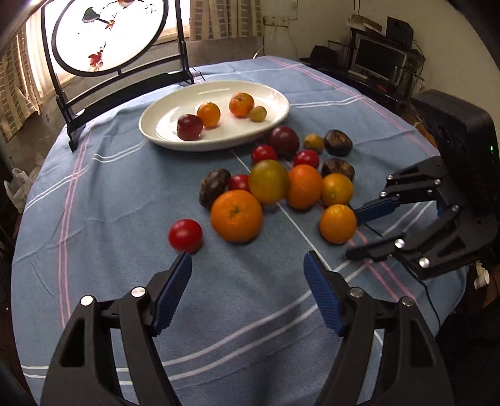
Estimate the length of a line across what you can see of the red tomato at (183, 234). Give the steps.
Actual span ~ 3.0 cm
Endpoints: (168, 231), (202, 238)
Span in pixels = sqrt((202 - 168)**2 + (238 - 231)**2) = 35 px
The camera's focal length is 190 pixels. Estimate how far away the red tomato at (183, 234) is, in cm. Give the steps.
Depth = focal length * actual span / span in pixels = 190 * 3.0 / 35 = 16.3 cm
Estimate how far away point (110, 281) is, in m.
0.141
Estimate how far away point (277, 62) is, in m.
0.592
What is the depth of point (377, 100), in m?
0.762
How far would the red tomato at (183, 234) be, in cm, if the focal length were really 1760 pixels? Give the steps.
Depth = focal length * actual span / span in pixels = 1760 * 3.0 / 35 = 150.9 cm
